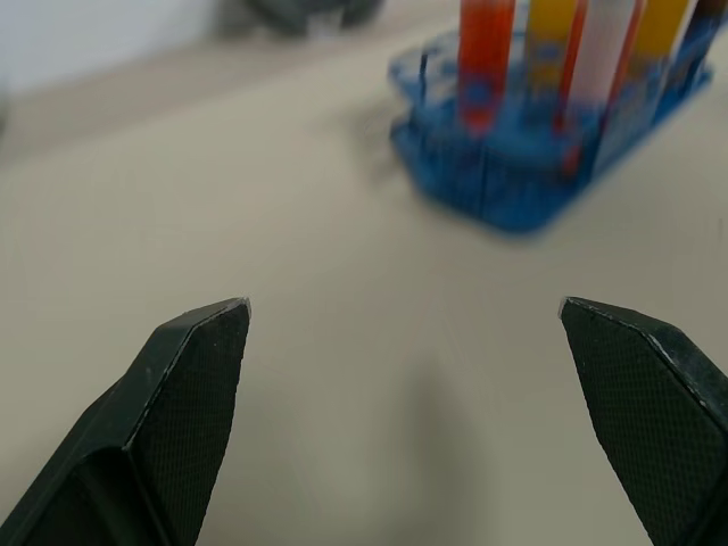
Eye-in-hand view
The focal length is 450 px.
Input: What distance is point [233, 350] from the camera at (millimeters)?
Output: Measured from the camera, point [233, 350] is 90 millimeters away.
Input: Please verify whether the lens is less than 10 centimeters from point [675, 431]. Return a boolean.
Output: True
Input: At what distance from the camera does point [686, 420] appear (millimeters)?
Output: Point [686, 420] appears at a camera distance of 62 millimeters.
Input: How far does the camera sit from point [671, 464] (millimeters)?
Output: The camera sees point [671, 464] at a depth of 65 millimeters.
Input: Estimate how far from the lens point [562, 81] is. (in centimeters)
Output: From where the picture was taken, point [562, 81] is about 22.3 centimeters away.
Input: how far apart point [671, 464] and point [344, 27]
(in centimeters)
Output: Between point [671, 464] and point [344, 27], the distance is 52.4 centimeters.
